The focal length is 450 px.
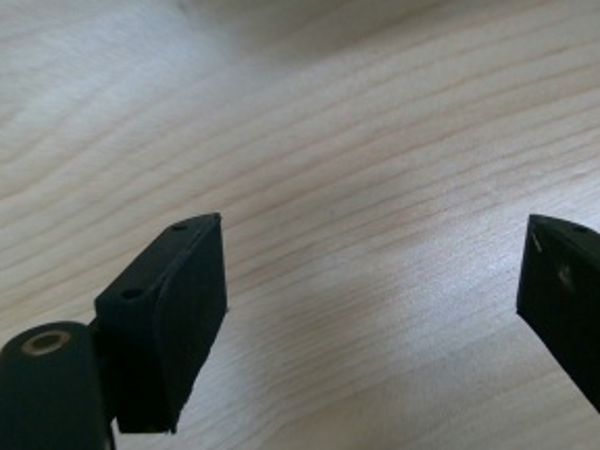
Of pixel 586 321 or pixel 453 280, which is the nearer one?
pixel 586 321

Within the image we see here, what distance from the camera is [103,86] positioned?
0.134m

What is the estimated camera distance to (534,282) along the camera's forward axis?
92mm

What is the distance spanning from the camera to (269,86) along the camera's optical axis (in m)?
0.135

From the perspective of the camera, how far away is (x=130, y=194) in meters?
0.137

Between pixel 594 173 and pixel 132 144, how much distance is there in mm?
144

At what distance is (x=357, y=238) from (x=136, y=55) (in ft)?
0.278

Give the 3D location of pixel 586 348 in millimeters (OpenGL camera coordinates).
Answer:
(50, -22, -76)

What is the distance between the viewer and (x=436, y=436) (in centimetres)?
14.5

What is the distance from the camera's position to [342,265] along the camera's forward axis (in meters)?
0.140

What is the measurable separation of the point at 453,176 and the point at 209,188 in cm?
7.5

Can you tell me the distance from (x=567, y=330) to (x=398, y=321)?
0.064 m

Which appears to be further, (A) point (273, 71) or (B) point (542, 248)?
(A) point (273, 71)

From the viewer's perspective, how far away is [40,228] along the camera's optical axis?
0.138 m

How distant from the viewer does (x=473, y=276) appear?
0.141 m

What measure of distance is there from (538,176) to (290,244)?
8.1cm

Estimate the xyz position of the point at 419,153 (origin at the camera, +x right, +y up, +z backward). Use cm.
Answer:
(3.7, 2.2, -13.7)

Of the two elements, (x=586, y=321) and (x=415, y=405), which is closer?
(x=586, y=321)

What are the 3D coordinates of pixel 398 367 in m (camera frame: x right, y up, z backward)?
(0.032, -0.046, -0.143)

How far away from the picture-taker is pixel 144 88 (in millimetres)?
135

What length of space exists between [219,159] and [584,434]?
150mm
